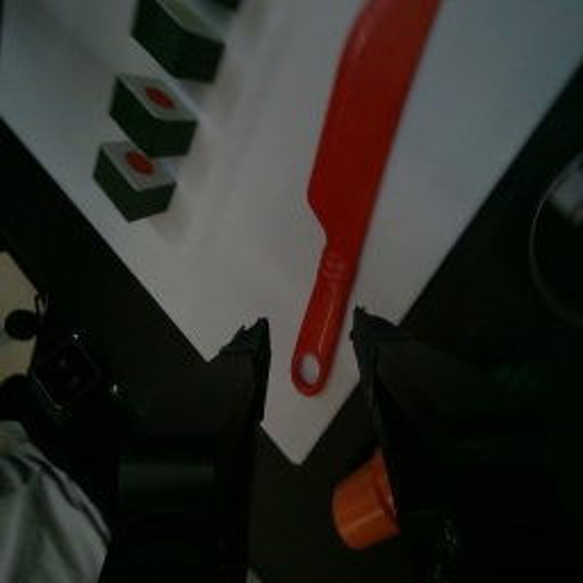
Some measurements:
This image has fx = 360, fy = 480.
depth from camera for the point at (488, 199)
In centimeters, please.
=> 17.3 cm
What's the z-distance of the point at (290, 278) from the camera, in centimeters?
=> 23.0 cm
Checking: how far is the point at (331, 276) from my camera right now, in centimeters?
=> 21.5 cm
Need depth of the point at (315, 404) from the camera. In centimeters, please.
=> 24.3 cm
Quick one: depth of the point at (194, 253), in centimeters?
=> 26.0 cm
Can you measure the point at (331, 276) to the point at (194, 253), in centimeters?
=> 10.5 cm
